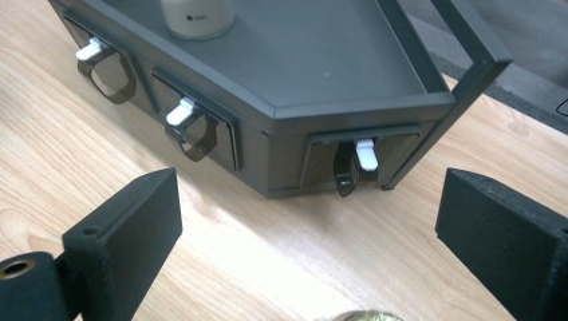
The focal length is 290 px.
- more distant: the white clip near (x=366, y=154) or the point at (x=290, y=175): the point at (x=290, y=175)
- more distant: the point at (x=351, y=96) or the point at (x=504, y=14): the point at (x=504, y=14)
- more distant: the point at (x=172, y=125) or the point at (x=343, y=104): the point at (x=172, y=125)
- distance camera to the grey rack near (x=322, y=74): 20.9 centimeters
